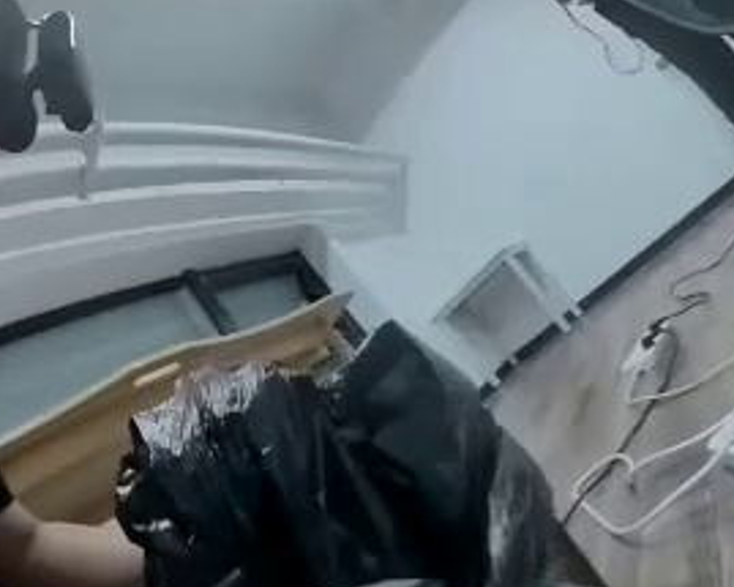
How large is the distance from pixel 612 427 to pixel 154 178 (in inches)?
92.80

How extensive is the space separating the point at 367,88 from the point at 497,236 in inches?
74.01

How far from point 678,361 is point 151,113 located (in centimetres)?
369.4

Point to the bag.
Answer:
[331,462]

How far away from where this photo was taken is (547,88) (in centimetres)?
290.5

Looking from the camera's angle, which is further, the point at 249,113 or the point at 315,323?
the point at 249,113

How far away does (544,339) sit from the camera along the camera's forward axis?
10.535 ft

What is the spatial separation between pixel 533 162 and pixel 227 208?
7.293 ft

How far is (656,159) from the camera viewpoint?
250.4 cm

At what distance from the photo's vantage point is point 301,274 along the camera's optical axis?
325.9 centimetres

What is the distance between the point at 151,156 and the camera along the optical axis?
81.31 inches

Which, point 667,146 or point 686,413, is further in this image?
point 667,146

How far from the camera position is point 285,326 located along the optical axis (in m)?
1.282

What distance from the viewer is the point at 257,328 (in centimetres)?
120.3

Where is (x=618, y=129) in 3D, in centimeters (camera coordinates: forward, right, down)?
(263.4, 175.0, -129.7)

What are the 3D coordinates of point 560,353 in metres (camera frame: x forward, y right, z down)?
(2.075, 1.059, 0.310)

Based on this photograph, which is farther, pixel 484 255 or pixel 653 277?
pixel 484 255

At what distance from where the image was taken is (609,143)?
2.687m
